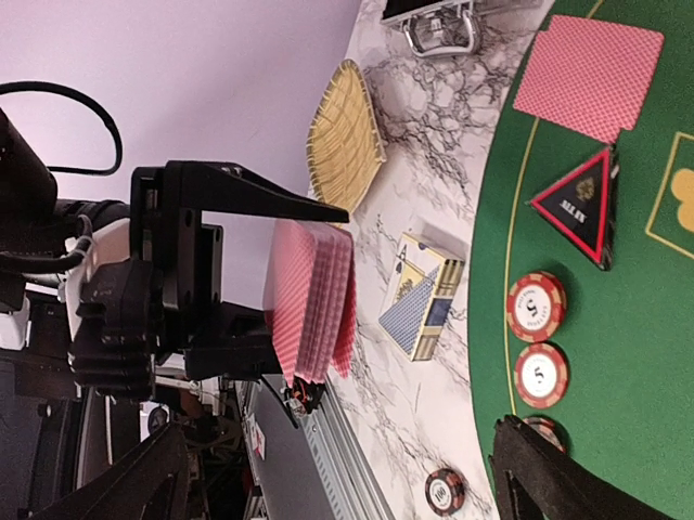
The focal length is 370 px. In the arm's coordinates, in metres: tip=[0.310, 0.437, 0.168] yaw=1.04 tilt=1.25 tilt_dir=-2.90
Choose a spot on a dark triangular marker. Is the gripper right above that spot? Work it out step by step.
Dark triangular marker: pixel (579, 203)
Where the gripper would land: (600, 386)
Offset right in the picture ≈ 0.009 m, ignoring height (the point only appears left of the landing spot because of the viewpoint)
Offset up in the picture ≈ 0.099 m
Picture right, in the arm's axes = (cos(yaw), sin(yaw)) = (cos(1.04), sin(1.04)) = (0.506, 0.862)
Picture up, in the arm's axes = (-sin(yaw), cos(yaw)) = (-0.862, 0.506)
Move = offset right * picture right + offset up * picture up = 0.009 * (0.506, 0.862) + 0.099 * (-0.862, 0.506) = (-0.081, 0.058) m
Target = tip + move = (0.310, 0.437) + (-0.081, 0.058) = (0.229, 0.495) m
Length of the move = sqrt((-0.081)^2 + 0.058^2) = 0.100 m
Lined up (within 0.02 m)? 0.100 >= 0.02, so no
